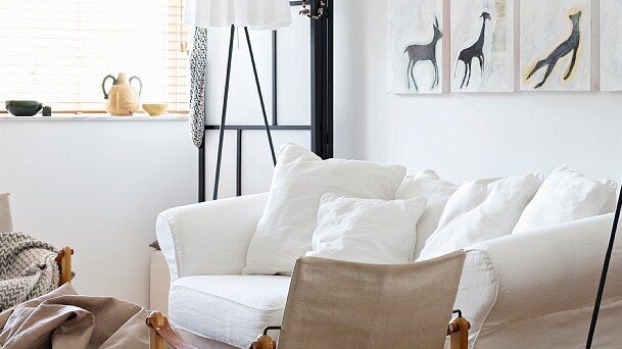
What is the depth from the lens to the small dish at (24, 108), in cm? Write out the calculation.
Edges: (5, 108), (42, 108)
Actual size parallel to the image plane ≈ 19.7 cm
Size in pixels = 42 − 5 = 37 px
Focal length ≈ 1200 px
Depth = focal length × actual size ÷ size in pixels = 1200 × 19.7 ÷ 37 = 638.9 cm
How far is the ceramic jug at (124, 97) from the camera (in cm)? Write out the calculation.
Edges: (121, 72), (121, 116)
Actual size parallel to the image plane ≈ 25.0 cm
Size in pixels = 116 − 72 = 44 px
Depth = focal length × actual size ÷ size in pixels = 1200 × 25.0 ÷ 44 = 681.8 cm
